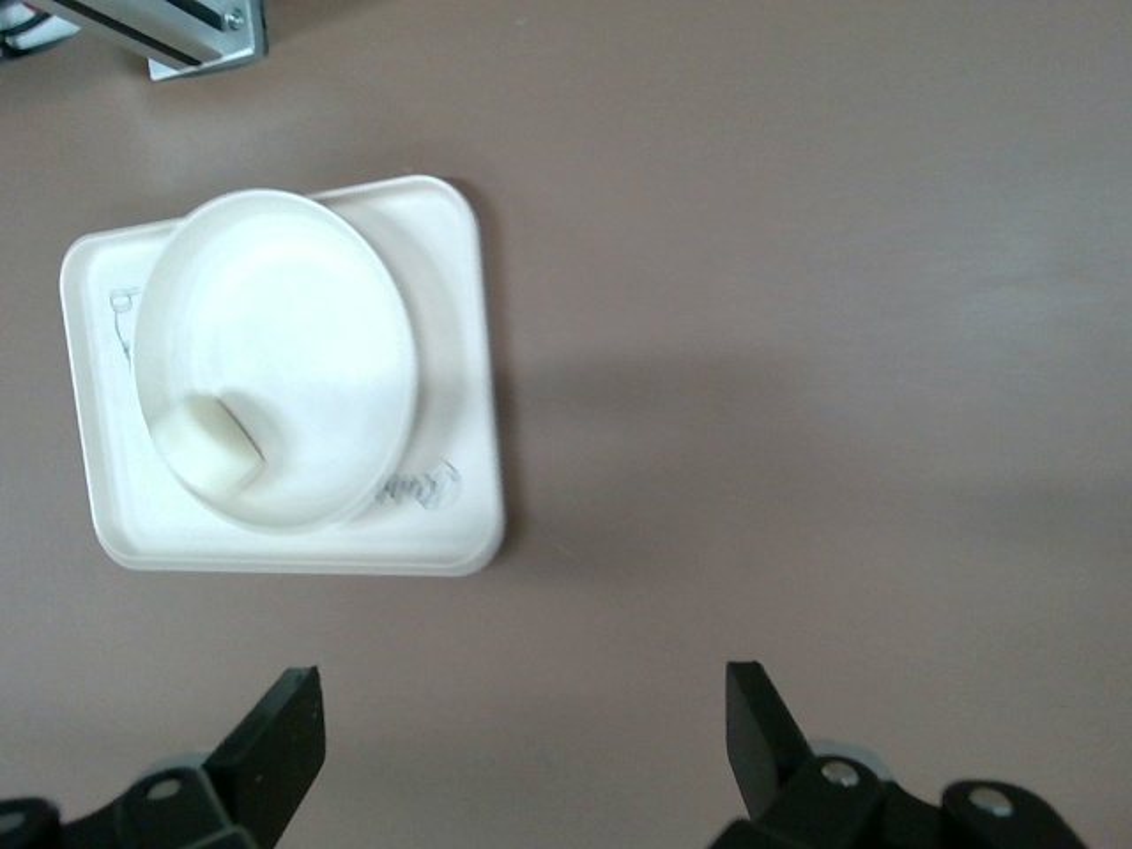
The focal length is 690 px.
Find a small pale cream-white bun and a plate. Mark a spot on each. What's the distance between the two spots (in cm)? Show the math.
Small pale cream-white bun: pixel (209, 451), depth ≈ 41.5 cm
Plate: pixel (273, 328), depth ≈ 41.5 cm
Gap across the image ≈ 8.5 cm
Depth gap = 41.5 - 41.5 = 0.0 cm
Straight-line distance = √(gap across the image² + depth gap²) = √(8.5² + 0.0²) = 8.5 cm
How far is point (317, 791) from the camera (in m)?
0.45
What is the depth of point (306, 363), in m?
0.41
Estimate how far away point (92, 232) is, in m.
0.45
